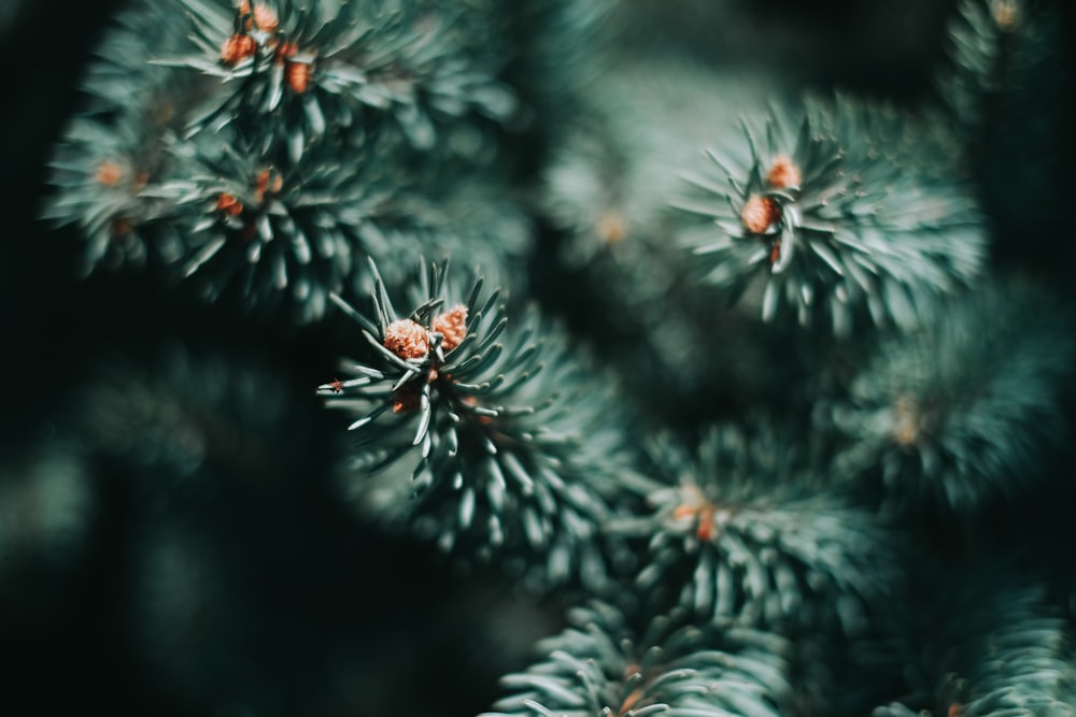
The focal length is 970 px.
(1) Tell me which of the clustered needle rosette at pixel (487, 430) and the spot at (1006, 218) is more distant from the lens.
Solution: spot at (1006, 218)
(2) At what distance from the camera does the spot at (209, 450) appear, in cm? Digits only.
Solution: 25.5
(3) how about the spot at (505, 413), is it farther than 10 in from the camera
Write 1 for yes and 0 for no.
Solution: 0
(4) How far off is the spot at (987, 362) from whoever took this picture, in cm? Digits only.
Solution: 21.2
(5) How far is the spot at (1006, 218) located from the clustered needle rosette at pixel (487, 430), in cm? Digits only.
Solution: 14.2
